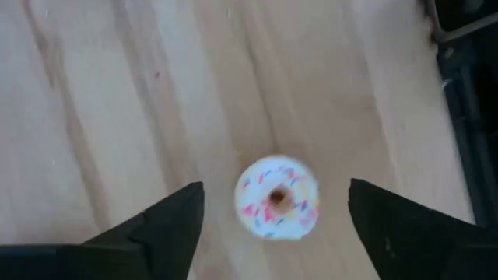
Find the distance between the whitish donut at <278, 197> and the camera.
0.149 m.
Give the vertical distance between the gripper's pointing direction and the whitish donut at <278, 197> in the hand-mounted camera view.
0.026 m down.
